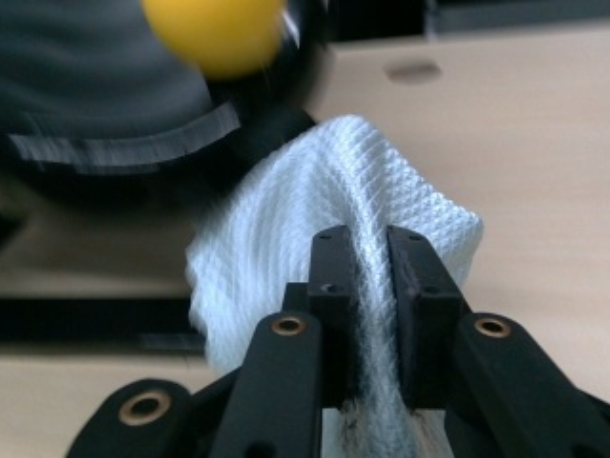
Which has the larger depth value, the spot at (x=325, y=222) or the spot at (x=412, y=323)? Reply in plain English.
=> The farther one is the spot at (x=325, y=222).
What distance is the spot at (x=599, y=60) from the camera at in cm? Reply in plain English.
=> The camera is 32.9 centimeters from the spot at (x=599, y=60).
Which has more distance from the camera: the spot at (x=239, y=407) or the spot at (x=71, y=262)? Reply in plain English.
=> The more distant is the spot at (x=71, y=262).
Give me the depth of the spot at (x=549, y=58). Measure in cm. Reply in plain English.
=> About 34.9 centimeters.
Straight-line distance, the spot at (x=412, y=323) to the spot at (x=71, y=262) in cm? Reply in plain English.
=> I'd say 24.2 centimeters.
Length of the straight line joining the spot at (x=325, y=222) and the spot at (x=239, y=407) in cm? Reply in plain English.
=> Best guess: 5.6 centimeters.
